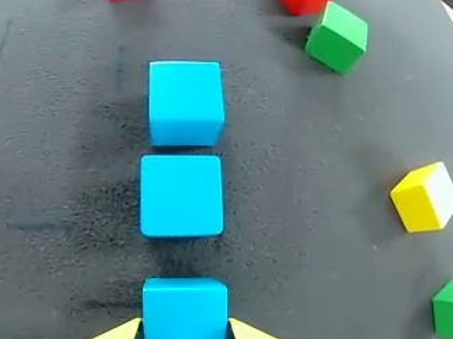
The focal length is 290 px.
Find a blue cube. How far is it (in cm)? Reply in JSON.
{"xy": [187, 110], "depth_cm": 11.1}
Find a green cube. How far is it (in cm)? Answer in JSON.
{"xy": [338, 36], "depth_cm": 12.6}
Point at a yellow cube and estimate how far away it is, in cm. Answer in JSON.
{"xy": [424, 195], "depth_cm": 11.9}
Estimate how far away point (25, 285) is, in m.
0.126
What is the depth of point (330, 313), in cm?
13.6
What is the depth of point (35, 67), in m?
0.140
